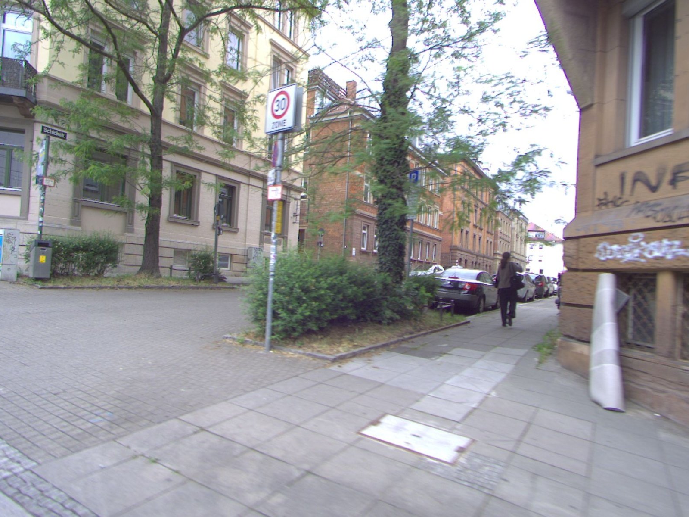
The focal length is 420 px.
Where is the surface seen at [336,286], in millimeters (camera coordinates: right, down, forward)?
(-112, 403, 6311)

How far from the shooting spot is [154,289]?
12.0m

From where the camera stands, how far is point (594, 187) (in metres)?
5.58

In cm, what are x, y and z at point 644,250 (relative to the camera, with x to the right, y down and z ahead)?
(333, -9, 466)

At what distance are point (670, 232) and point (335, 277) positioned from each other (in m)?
4.00

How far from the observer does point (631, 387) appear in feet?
15.5

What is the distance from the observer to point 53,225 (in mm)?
13806

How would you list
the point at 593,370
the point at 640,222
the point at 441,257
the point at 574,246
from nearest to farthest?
the point at 640,222, the point at 593,370, the point at 574,246, the point at 441,257

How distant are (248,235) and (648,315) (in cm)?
1822

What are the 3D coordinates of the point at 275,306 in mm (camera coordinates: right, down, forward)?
(-944, 637, 5806)

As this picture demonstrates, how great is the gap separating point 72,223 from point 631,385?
1580cm

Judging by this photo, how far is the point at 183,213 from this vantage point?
18.8m

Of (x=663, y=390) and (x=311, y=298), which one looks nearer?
(x=663, y=390)

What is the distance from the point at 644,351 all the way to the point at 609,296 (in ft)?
2.29

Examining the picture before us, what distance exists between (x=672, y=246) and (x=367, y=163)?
365 centimetres

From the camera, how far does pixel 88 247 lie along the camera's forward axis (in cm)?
1121

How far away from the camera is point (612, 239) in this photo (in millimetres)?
5111

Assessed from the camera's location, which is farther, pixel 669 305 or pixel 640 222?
pixel 640 222

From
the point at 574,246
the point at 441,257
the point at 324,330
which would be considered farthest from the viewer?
the point at 441,257

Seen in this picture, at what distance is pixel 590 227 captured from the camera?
18.0 ft

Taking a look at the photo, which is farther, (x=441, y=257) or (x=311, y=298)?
(x=441, y=257)

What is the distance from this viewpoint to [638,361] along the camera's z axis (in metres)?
4.66

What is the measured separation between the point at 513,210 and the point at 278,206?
14.8ft
